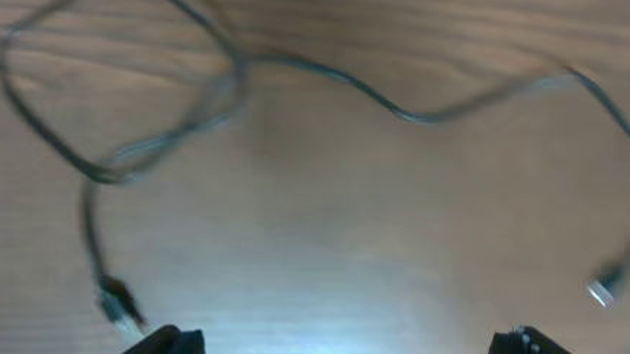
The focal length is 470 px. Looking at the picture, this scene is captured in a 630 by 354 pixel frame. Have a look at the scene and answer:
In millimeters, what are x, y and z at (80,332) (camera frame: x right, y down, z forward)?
(-130, 87, 270)

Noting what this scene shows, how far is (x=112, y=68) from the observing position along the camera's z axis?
0.28 metres

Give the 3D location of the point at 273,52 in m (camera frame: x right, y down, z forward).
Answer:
(-0.024, -0.074, 0.286)

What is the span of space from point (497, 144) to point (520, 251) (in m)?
0.07

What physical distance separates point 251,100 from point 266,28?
0.147 feet

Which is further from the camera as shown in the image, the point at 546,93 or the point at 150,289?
the point at 546,93

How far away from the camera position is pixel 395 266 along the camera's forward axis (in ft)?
0.93

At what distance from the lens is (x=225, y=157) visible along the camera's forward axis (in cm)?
28.0

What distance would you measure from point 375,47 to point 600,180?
0.17 meters

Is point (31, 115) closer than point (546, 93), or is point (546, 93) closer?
point (31, 115)

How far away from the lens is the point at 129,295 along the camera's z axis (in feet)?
0.89

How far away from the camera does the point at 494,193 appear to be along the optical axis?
28.9 centimetres

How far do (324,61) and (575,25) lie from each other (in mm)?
168

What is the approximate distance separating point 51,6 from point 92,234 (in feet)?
0.43

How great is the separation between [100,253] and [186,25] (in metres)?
0.14

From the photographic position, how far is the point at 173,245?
276 millimetres

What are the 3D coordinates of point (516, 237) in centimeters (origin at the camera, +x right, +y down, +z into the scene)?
(12.7, 3.8, 28.8)

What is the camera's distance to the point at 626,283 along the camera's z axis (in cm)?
29.1

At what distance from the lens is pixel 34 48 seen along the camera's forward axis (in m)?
0.28

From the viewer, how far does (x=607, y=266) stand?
29.1 centimetres
